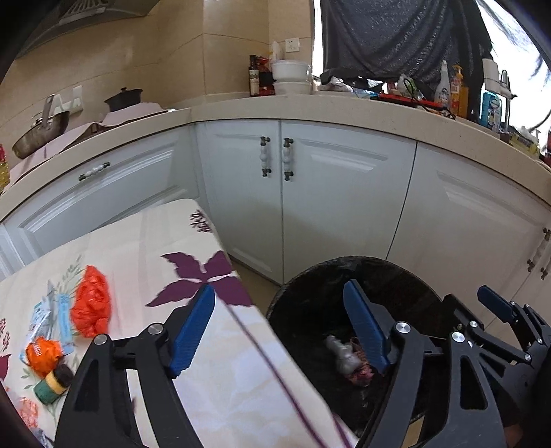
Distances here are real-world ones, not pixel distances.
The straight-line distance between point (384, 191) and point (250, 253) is 24 inches.
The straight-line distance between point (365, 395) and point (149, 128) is 35 inches.
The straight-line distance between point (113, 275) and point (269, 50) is 47 inches.
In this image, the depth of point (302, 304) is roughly 13 inches.
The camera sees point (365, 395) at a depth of 10 inches.
